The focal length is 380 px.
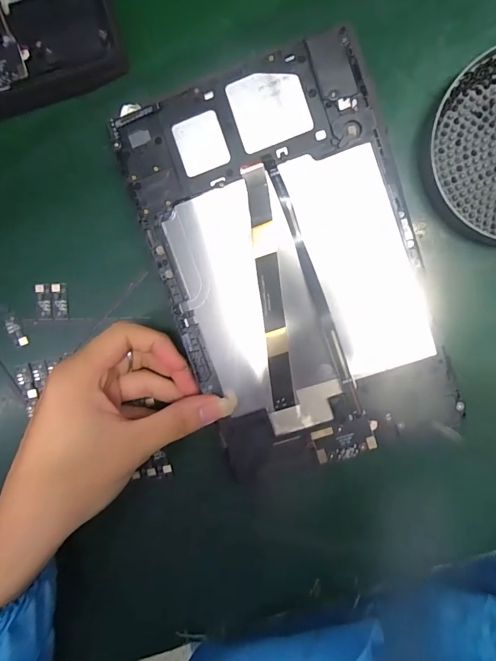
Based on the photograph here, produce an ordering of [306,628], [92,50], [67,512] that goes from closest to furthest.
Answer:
1. [67,512]
2. [92,50]
3. [306,628]

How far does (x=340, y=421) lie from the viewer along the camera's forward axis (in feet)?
0.790

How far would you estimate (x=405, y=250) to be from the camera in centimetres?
23.1

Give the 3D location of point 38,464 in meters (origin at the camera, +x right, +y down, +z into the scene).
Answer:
(-0.119, 0.076, 0.218)

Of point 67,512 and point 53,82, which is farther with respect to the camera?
point 53,82

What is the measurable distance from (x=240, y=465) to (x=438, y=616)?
6.80 inches

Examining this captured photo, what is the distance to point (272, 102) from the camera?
22.9cm

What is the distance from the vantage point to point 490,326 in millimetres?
257

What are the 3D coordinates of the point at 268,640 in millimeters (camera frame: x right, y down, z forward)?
(15, 227, 281)

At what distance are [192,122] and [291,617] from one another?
13.79 inches

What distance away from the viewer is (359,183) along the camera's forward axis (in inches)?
9.07

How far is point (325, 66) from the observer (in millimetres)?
220

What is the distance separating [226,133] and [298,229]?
7.2 centimetres

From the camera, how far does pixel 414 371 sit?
23.5cm

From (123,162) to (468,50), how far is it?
0.735 ft

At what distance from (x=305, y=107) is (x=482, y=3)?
4.99 inches

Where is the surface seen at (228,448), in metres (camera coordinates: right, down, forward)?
(-0.012, 0.077, 0.251)

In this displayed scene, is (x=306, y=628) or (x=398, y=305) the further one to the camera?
(x=306, y=628)

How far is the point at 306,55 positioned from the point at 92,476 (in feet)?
0.896

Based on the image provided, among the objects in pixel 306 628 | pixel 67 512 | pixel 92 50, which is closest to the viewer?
pixel 67 512

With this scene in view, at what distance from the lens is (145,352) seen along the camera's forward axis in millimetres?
250

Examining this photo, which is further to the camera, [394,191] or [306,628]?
[306,628]

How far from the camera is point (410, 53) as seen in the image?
0.234 m
